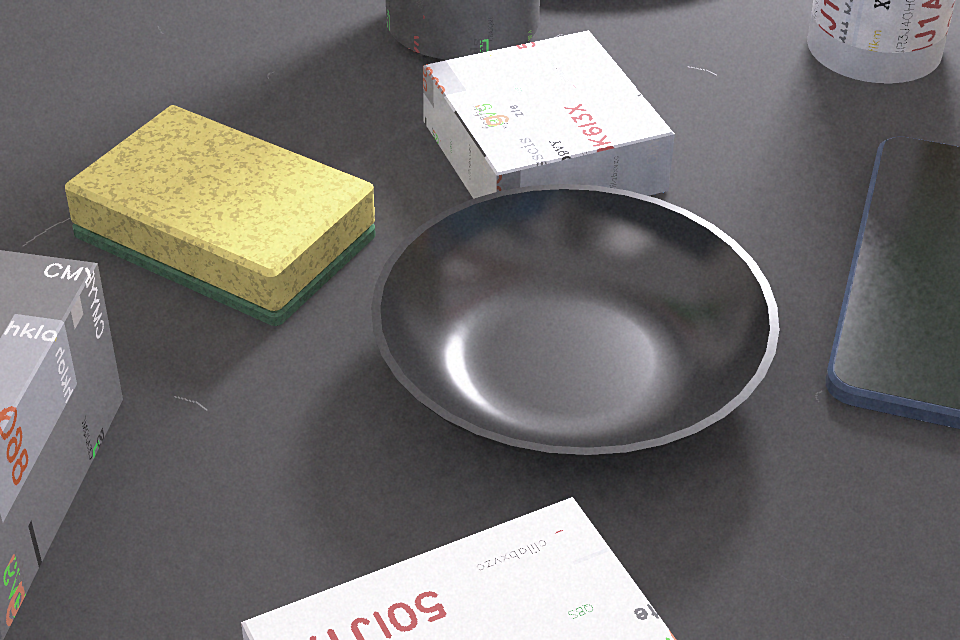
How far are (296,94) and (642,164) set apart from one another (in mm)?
153

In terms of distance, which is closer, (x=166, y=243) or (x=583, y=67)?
(x=166, y=243)

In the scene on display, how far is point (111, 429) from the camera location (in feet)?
1.772

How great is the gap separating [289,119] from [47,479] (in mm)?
225

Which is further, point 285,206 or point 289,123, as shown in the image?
point 289,123

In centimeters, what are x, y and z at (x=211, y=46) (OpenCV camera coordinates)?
(-11.4, -11.7, 71.0)

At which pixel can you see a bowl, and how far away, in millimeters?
(575, 320), 576 millimeters

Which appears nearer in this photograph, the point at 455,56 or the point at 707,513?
the point at 707,513

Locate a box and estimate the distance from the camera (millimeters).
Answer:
[546, 119], 624 millimeters

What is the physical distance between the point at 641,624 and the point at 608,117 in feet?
0.933

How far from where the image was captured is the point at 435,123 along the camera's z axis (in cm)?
65.4

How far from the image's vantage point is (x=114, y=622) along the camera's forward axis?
48.2 cm

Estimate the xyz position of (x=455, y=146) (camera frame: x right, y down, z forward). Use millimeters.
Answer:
(-9, -66, 637)

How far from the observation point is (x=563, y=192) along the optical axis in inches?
23.43

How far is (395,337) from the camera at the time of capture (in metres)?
0.545

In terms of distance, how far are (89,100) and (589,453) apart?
11.57 inches

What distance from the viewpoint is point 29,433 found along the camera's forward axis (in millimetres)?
475

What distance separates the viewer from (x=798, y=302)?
59.0 centimetres

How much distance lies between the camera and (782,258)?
0.608 m
